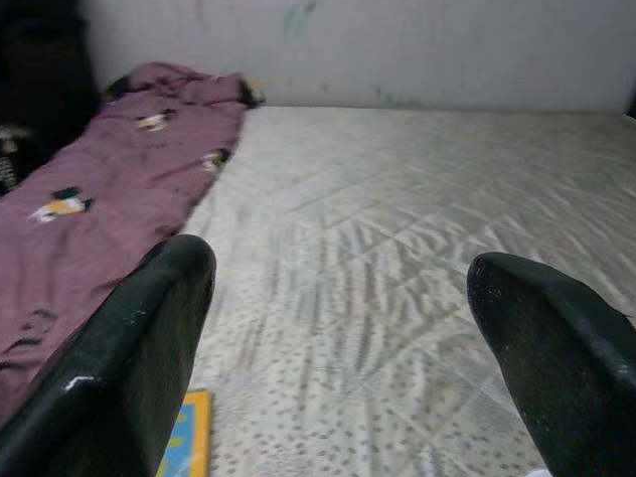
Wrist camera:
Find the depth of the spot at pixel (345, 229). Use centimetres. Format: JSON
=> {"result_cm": 76.7}
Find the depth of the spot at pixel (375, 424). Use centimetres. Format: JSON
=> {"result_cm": 44.9}
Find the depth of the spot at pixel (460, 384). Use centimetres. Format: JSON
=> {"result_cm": 49.1}
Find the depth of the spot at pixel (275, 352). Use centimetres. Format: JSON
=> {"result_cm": 53.1}
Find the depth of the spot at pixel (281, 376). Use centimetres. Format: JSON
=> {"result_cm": 50.1}
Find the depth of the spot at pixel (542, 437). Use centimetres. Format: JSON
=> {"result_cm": 7.4}
